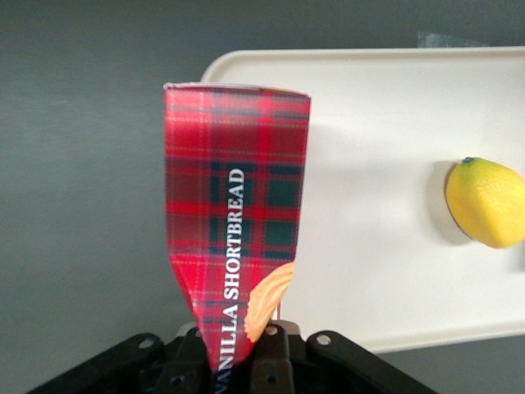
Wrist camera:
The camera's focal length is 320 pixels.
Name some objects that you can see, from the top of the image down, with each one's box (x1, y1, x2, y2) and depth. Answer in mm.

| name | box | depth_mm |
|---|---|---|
| white tray | [203, 48, 525, 352] | 287 |
| yellow lemon | [445, 158, 525, 248] | 244 |

